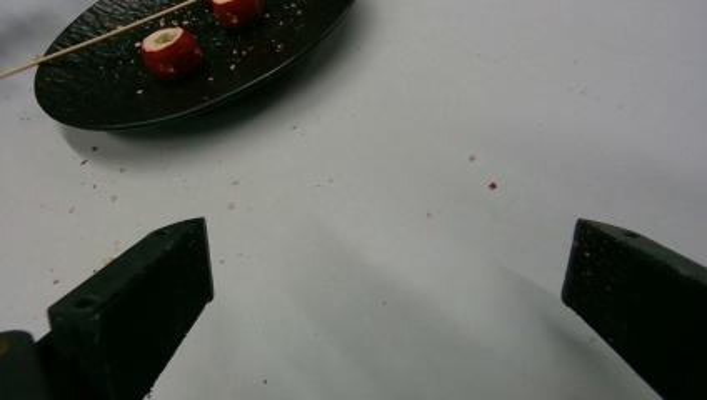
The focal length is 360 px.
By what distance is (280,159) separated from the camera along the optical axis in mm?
167

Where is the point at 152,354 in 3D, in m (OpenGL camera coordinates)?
(-0.036, -0.028, -0.065)

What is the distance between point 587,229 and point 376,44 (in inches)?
6.34

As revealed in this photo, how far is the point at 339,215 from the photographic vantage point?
0.142 m

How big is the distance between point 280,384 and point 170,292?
0.056 m

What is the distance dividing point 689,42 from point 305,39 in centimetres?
17.3

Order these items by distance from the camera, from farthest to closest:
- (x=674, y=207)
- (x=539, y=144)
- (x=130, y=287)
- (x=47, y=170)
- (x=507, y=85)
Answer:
(x=47, y=170)
(x=507, y=85)
(x=539, y=144)
(x=674, y=207)
(x=130, y=287)

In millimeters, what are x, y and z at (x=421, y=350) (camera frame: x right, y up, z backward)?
(20, -45, -108)

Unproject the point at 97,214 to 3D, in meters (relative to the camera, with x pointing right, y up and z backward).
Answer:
(-0.121, -0.007, -0.171)

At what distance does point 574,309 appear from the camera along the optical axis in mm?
85

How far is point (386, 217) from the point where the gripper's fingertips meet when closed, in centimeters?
2.5

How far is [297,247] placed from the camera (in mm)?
138

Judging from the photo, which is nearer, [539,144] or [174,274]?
[174,274]

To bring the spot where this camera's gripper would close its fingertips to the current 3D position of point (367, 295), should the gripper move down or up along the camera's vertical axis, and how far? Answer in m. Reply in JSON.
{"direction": "down", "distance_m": 0.026}

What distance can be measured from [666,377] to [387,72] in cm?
16.2

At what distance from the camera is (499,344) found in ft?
0.342

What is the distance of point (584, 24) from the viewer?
0.177 metres

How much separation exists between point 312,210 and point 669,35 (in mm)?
176

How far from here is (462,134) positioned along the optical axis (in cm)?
15.3

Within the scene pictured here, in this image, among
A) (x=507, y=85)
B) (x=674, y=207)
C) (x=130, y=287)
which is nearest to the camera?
(x=130, y=287)

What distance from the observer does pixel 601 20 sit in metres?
0.177

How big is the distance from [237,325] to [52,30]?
1.159 ft

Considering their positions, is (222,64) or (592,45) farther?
(222,64)

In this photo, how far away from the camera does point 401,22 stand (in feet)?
0.696

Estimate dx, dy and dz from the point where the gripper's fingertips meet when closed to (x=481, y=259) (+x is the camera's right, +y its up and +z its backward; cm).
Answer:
(3.4, -1.3, -0.8)

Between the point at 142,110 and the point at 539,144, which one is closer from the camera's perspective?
the point at 539,144

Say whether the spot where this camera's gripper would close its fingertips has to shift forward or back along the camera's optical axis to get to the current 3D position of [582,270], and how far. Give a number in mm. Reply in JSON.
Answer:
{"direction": "back", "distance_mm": 31}
